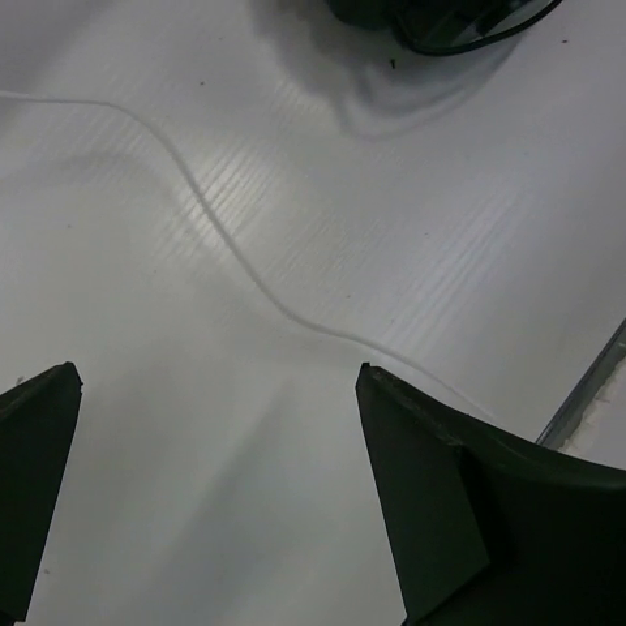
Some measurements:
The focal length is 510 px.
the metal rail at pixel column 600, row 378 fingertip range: 24 centimetres.
